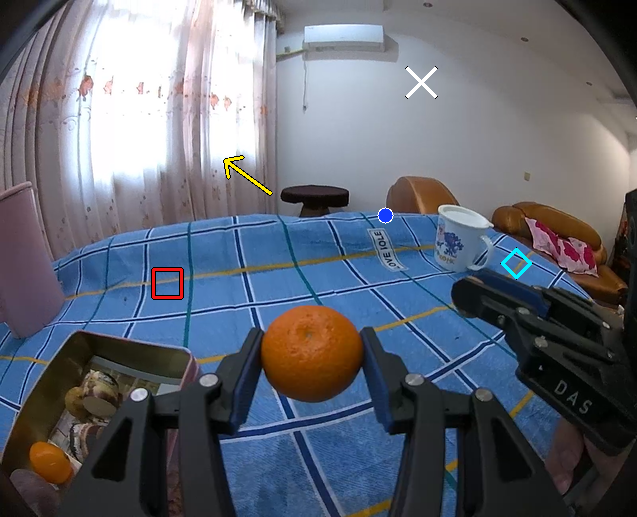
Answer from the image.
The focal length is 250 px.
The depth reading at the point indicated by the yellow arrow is 1591 mm.
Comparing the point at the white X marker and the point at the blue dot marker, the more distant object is the point at the white X marker.
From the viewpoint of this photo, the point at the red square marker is 305 mm away.
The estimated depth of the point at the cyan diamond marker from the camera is 324 mm.
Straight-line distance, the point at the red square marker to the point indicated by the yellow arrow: 1597 mm.
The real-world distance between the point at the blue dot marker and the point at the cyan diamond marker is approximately 272 mm.
